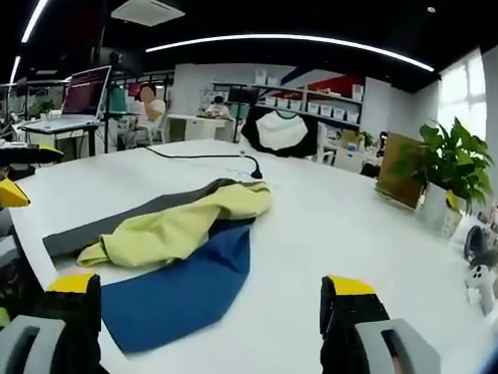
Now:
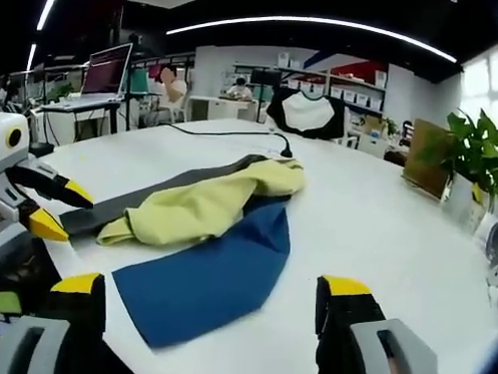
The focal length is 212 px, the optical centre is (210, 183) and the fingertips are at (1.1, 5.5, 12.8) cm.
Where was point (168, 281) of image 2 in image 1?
[139, 298]
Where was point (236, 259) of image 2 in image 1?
[200, 279]
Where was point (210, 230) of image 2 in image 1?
[176, 253]
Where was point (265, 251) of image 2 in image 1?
[226, 271]
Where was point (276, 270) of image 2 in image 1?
[235, 289]
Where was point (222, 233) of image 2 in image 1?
[188, 255]
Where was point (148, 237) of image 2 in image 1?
[121, 260]
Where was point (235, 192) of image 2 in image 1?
[200, 218]
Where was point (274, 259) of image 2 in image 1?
[234, 279]
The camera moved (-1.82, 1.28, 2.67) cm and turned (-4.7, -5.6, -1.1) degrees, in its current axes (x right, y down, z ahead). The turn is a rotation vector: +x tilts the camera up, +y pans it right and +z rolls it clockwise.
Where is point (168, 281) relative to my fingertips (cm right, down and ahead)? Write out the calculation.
Match in image 1: (139, 298)
Lens distortion: too large to triangulate
Estimated depth: about 17.2 cm
Right of the camera: about -3.7 cm
Down from the camera: about 8.8 cm
From the fingertips = (right, down, depth) - fingertips = (-3.7, 8.8, 17.2) - (1.1, 5.5, 12.8) = (-4.8, 3.3, 4.4) cm
Between the fingers? no
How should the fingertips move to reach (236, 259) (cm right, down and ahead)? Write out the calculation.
Match in image 1: (200, 279)
Lens distortion: too large to triangulate
Estimated depth: about 20.2 cm
Right of the camera: about 2.6 cm
Down from the camera: about 7.7 cm
From the fingertips = (right, down, depth) - fingertips = (2.6, 7.7, 20.2) - (1.1, 5.5, 12.8) = (1.5, 2.2, 7.4) cm
Between the fingers? no
